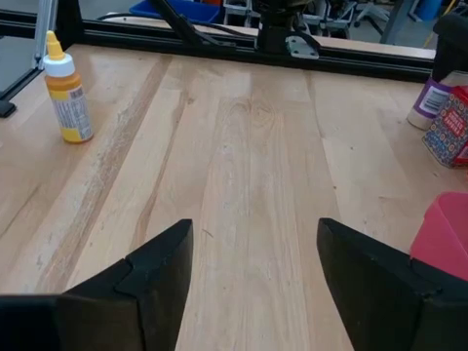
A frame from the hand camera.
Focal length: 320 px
> For my lab report, what is the width of the little yellow bottle near (66, 93)? Reply in plain English.
The real-world width of the little yellow bottle near (66, 93) is close to 3.5 cm.
> In the real world, how long is the little yellow bottle near (66, 93)? Reply in plain English.
In real life, the little yellow bottle near (66, 93) is about 11.7 cm long.
> Depth of the little yellow bottle near (66, 93) from the viewer? Reply in plain English.
The image puts the little yellow bottle near (66, 93) at a depth of 32.3 cm.
